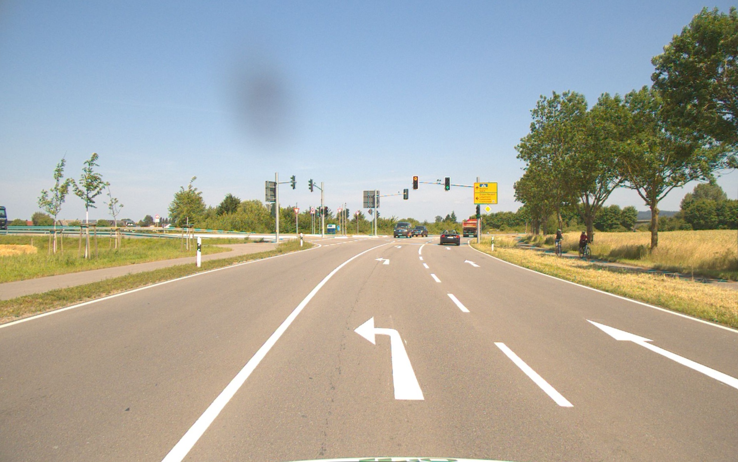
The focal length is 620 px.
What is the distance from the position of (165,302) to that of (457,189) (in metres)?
49.5

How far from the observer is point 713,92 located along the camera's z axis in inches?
888

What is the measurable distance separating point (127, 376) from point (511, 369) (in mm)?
4069

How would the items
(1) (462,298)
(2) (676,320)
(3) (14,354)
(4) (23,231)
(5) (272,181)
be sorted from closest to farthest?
(3) (14,354) < (2) (676,320) < (1) (462,298) < (5) (272,181) < (4) (23,231)

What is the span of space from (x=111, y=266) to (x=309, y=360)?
72.1 ft

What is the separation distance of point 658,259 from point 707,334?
84.0ft

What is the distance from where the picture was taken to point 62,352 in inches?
296

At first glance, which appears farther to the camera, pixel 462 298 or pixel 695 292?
pixel 695 292

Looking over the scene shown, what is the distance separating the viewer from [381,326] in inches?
378

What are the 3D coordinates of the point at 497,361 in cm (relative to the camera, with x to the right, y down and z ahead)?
(150, 145, 723)

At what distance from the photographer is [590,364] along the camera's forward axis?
7066mm

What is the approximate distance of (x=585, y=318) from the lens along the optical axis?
35.1 ft

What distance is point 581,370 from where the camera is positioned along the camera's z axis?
6786 millimetres

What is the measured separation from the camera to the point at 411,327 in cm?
960

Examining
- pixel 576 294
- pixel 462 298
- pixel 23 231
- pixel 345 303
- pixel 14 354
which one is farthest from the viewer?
pixel 23 231

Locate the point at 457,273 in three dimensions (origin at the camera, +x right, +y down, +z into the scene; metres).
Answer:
(2.95, 1.35, 20.58)

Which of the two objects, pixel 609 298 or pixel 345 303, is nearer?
pixel 345 303

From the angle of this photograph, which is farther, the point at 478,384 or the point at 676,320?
the point at 676,320

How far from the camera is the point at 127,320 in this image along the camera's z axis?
1000cm

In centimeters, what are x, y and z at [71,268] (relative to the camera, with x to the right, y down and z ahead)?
(-1180, 143, 2473)

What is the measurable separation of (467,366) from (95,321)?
6012 millimetres

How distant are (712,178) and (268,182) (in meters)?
36.1

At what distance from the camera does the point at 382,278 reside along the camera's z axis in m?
18.3
